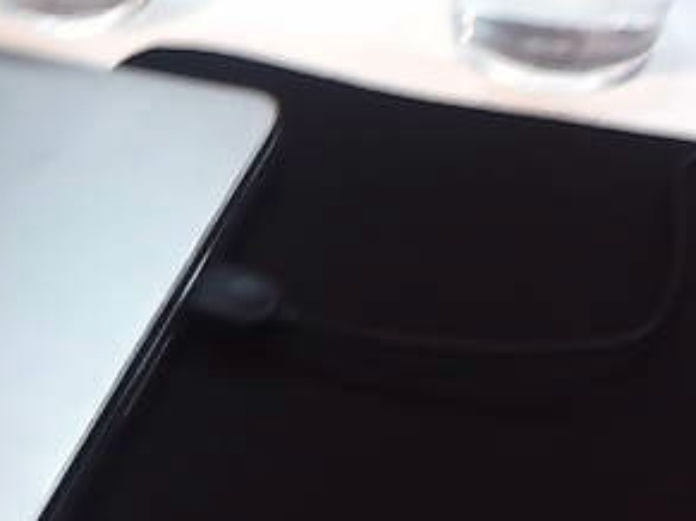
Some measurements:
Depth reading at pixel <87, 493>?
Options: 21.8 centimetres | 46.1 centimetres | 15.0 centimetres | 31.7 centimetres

21.8 centimetres

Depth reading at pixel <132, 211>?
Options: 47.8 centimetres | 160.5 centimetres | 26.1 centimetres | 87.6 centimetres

26.1 centimetres

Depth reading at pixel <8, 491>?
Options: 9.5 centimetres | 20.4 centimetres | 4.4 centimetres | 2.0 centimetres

20.4 centimetres

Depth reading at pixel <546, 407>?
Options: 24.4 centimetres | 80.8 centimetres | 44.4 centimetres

24.4 centimetres

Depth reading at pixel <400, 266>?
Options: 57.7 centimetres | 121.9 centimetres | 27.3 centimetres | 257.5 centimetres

27.3 centimetres

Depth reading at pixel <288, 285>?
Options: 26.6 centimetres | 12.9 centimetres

26.6 centimetres

